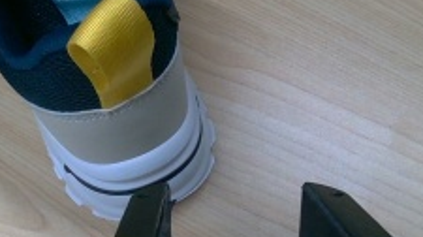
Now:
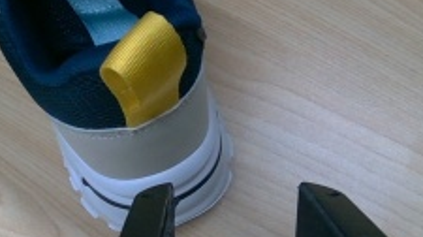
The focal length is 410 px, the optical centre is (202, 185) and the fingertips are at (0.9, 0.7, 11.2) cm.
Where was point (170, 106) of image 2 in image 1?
[144, 86]
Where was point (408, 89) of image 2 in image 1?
[388, 71]
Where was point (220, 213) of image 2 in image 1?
[204, 198]
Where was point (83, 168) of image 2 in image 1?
[64, 154]
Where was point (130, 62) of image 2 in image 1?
[96, 37]
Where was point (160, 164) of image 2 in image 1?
[139, 147]
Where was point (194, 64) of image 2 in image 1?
[167, 45]
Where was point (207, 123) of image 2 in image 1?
[186, 106]
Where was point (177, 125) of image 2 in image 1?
[153, 106]
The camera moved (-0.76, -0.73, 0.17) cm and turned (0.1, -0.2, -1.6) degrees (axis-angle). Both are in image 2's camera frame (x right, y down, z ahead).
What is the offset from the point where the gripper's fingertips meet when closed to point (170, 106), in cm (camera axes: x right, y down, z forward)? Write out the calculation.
Match in image 1: (144, 86)
Lens distortion: small
Without the rotation = (144, 86) rotated by (-0.1, 0.2, 1.6) degrees = (148, 85)
Disparity in x = 148 - 170 = -22 px
Pixels from centre = 148 - 202 = -54 px
Depth = (focal length · move right - pixels from centre · move ahead) / disparity = (410 · (-0.76) - (-54) · 0.17) / (-22) = (-311.6 - (-9.18)) / (-22) = -302.42 / (-22) = 13.7 cm
Right of the camera = (x - centre x) · depth / focal length = (170 - 202) · 13.7 / 410 = -1.1 cm
Down from the camera = (y - centre y) · depth / focal length = (106 - 185) · 13.7 / 410 = -2.6 cm
From the fingertips = (right, down, depth) - fingertips = (-1.1, -2.6, 13.7) - (0.9, 0.7, 11.2) = (-2.0, -3.3, 2.5) cm
Would closing now pinch that exact spot? no
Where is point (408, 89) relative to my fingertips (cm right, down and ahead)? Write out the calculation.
Match in image 1: (388, 71)
Lens distortion: small
Without the rotation = (388, 71) rotated by (-0.1, 0.2, 1.6) degrees = (393, 77)
Disparity in x = 393 - 408 = -15 px
Pixels from centre = 393 - 202 = 191 px
Depth = (focal length · move right - pixels from centre · move ahead) / disparity = (410 · (-0.76) - 191 · 0.17) / (-15) = (-311.6 - 32.47) / (-15) = -344.07 / (-15) = 22.9 cm
Right of the camera = (x - centre x) · depth / focal length = (408 - 202) · 22.9 / 410 = 11.5 cm
Down from the camera = (y - centre y) · depth / focal length = (89 - 185) · 22.9 / 410 = -5.4 cm
From the fingertips = (right, down, depth) - fingertips = (11.5, -5.4, 22.9) - (0.9, 0.7, 11.2) = (10.6, -6.1, 11.7) cm
Would closing now pinch that exact spot? no
